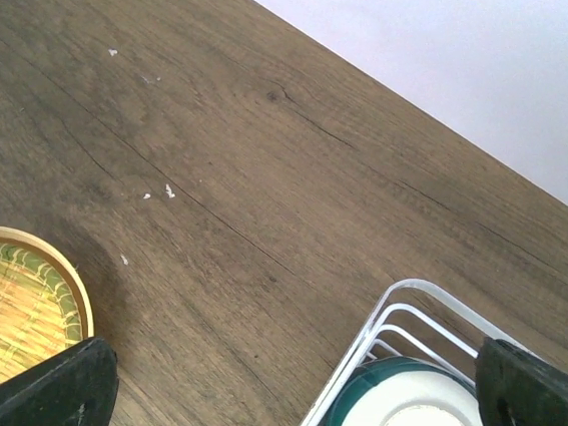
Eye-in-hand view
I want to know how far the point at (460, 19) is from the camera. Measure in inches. About 12.4 inches.
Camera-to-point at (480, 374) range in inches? About 3.6 inches.
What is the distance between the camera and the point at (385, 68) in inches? About 15.9 inches.
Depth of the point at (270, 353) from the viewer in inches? About 11.7 inches.
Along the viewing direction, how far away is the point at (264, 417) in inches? About 10.9 inches.
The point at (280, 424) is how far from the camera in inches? About 10.8 inches.
